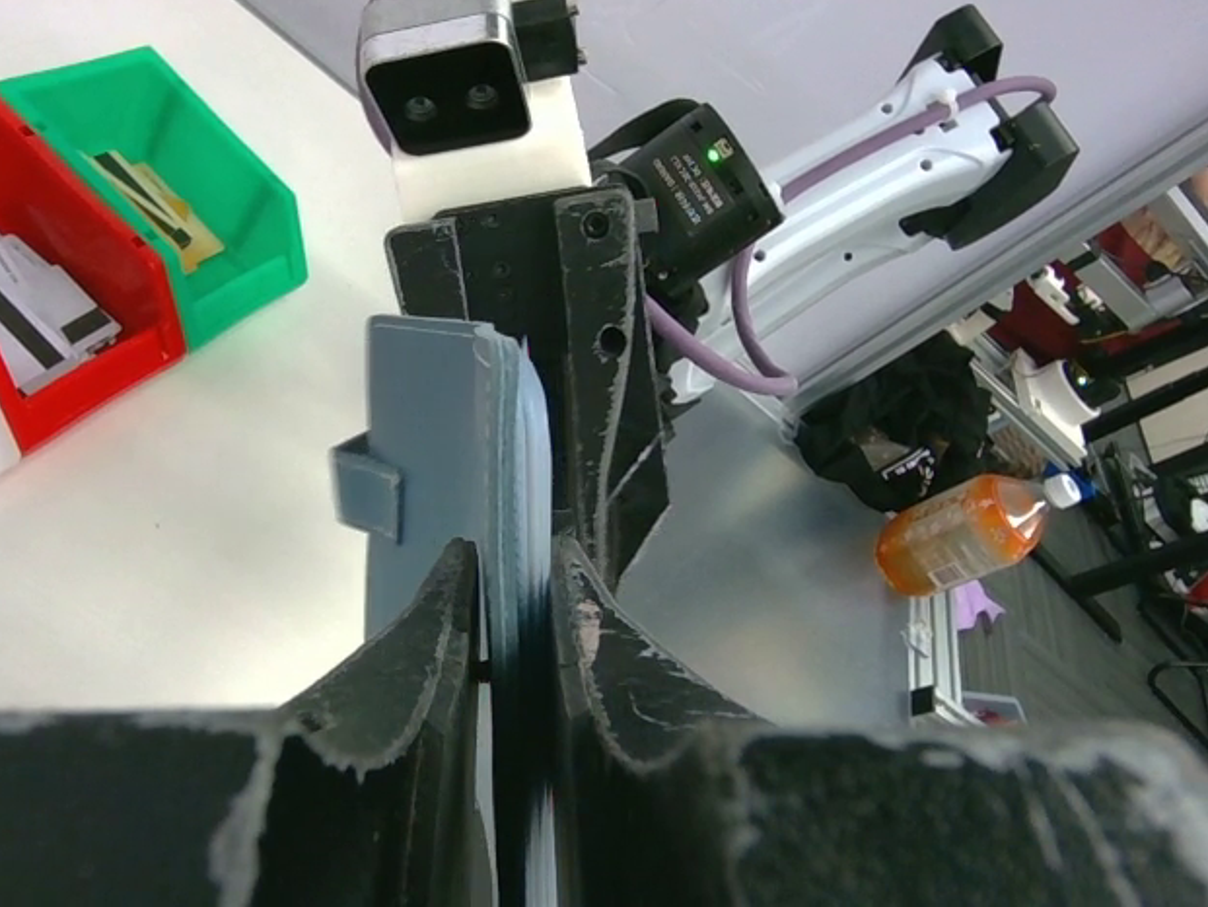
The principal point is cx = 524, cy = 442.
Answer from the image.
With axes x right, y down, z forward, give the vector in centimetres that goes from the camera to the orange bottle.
(45.3, 9.2, 85.5)

